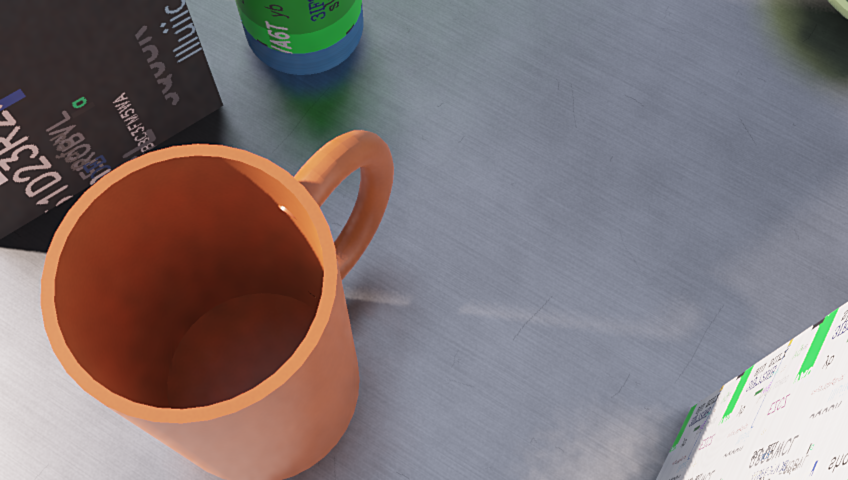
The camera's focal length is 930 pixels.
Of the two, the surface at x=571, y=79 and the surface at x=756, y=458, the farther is the surface at x=571, y=79.
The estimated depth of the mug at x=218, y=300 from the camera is 314 millimeters.
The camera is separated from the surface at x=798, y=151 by 348 millimeters.
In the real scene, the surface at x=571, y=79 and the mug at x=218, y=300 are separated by 157 millimeters, point to point.
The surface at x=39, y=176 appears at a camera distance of 314 millimeters.
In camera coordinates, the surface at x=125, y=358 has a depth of 260 millimeters.
